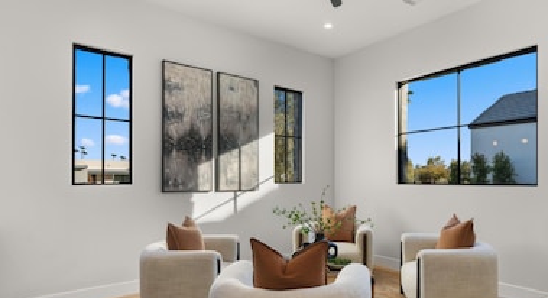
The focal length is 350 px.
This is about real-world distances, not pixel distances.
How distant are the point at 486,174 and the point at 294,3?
108 inches

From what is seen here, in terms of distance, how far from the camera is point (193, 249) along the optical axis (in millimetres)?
3016

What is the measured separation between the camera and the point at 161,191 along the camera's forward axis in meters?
4.03

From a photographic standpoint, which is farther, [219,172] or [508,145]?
[219,172]

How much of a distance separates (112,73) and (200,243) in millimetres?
2054

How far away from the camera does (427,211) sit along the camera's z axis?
13.1 ft

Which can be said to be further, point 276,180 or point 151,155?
point 276,180

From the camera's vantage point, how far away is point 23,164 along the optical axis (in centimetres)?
342

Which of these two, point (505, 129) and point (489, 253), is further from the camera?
point (505, 129)

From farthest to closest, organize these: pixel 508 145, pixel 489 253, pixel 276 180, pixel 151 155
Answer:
pixel 276 180
pixel 151 155
pixel 508 145
pixel 489 253

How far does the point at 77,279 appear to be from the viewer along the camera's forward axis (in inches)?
139

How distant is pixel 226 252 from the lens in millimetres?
3475

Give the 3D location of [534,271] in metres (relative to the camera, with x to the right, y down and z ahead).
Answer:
(2.44, 1.14, 2.97)

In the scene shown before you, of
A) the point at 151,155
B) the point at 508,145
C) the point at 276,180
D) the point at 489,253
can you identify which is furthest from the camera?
the point at 276,180

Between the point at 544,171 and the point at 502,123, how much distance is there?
663 mm

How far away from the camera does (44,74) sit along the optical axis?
3.54 meters

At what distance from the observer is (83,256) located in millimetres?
3585

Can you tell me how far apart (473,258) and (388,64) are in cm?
287

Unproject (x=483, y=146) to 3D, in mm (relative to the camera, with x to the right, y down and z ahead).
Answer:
(2270, -23, 3569)

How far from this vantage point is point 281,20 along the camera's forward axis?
432 centimetres

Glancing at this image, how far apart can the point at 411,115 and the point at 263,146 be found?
196 cm

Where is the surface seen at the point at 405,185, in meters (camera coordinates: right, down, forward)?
(1.68, 0.47, 4.28)

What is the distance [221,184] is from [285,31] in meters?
2.07
